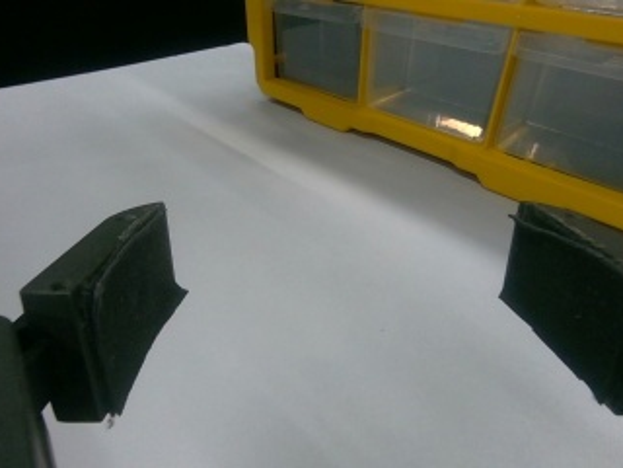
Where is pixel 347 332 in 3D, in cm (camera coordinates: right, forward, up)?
(1.8, 21.5, -5.0)

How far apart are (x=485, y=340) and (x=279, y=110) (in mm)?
326

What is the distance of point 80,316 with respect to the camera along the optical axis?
6.5 centimetres

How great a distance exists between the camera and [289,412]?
0.592 feet

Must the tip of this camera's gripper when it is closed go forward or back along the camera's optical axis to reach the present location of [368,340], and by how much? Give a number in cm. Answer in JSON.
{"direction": "forward", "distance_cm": 9.8}

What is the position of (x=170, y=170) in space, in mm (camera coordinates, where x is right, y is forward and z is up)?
(-117, 349, 53)

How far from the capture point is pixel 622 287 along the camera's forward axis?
73mm

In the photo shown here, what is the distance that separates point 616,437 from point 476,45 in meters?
0.235

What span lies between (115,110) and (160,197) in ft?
0.647

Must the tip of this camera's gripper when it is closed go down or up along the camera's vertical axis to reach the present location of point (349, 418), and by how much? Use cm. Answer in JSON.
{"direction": "down", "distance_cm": 6.9}

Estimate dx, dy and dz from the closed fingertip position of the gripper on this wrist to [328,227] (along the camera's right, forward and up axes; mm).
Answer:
(3, 174, 13)

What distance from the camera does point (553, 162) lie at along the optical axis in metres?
0.291

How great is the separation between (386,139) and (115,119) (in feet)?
0.901

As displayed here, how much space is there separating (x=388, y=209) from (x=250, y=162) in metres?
0.128

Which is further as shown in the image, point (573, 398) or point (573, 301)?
point (573, 398)

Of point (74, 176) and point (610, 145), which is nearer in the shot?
point (610, 145)

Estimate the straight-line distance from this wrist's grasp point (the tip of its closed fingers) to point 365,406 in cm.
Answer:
9.7

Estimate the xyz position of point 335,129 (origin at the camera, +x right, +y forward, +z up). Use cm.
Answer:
(2.3, 40.6, 10.0)

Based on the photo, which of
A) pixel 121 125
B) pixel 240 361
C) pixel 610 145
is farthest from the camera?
pixel 121 125

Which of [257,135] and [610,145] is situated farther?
[257,135]

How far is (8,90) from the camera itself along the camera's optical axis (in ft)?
1.667

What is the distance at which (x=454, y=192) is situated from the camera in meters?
0.319

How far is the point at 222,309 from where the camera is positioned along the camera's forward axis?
228 mm

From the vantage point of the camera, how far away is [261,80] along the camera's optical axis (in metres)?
0.448

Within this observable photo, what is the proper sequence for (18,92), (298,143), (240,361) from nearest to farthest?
(240,361) < (298,143) < (18,92)

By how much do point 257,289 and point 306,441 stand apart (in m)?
0.092

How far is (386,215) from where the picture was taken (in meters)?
0.296
